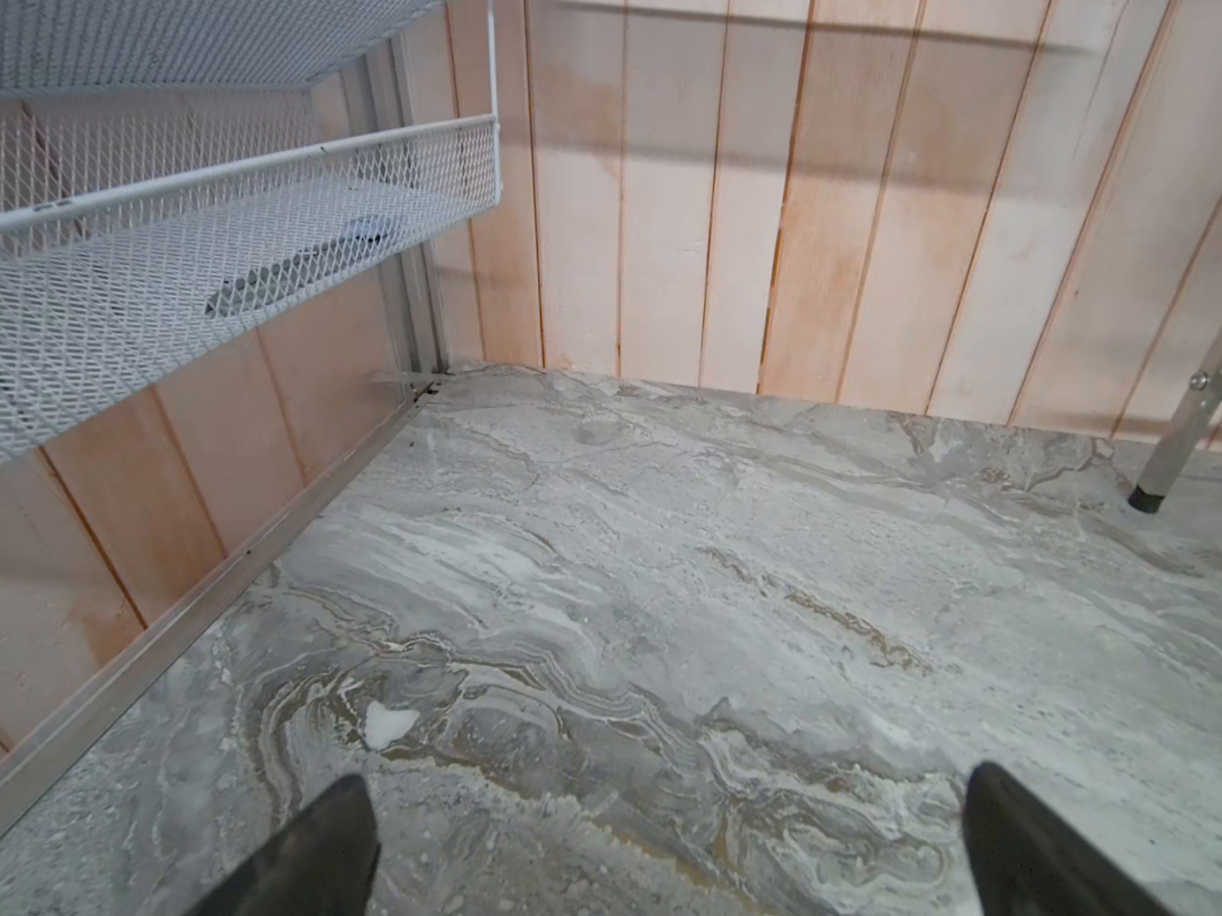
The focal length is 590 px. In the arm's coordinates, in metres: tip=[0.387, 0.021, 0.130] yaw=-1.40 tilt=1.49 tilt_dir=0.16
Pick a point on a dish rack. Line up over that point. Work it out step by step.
Dish rack: at (193, 10)
Spot straight below the gripper: below the image
Gap right in the image ~ -0.182 m
Gap up in the image ~ 0.217 m
Image right, in the arm's axes = (cos(yaw), sin(yaw)) = (cos(-1.40), sin(-1.40)) = (0.170, -0.985)
Image up, in the arm's axes = (-sin(yaw), cos(yaw)) = (0.985, 0.170)
Move = gap right * image right + gap up * image up = -0.182 * (0.170, -0.985) + 0.217 * (0.985, 0.170) = (0.183, 0.216) m
Target = tip + move = (0.387, 0.021) + (0.183, 0.216) = (0.570, 0.237) m
Length of the move = sqrt(0.183**2 + 0.216**2) = 0.283 m
Lined up before moving (within 0.02 m)? 0.283 >= 0.02, so no
